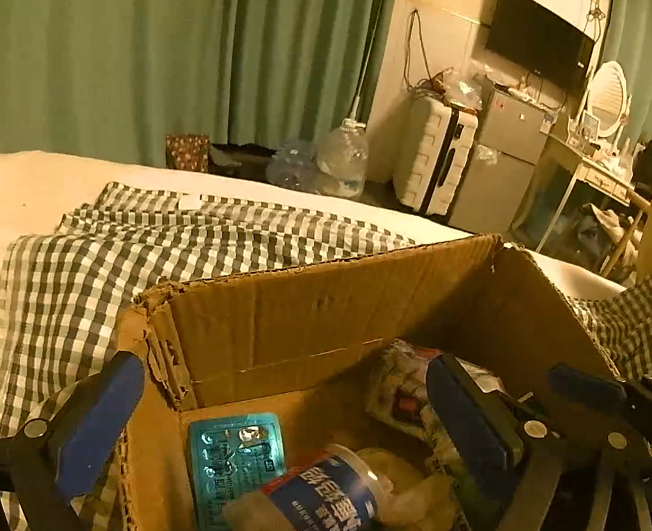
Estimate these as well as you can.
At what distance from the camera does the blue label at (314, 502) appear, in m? I'd estimate 0.16 m.
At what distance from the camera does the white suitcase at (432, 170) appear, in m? I'd estimate 1.60 m.
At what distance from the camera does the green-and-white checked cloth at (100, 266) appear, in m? I'd estimate 0.26 m.
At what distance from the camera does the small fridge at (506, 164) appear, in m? I'd estimate 1.56 m.
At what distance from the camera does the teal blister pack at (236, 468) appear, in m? I'd estimate 0.21 m.
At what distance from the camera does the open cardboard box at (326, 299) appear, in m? I'd estimate 0.21 m.
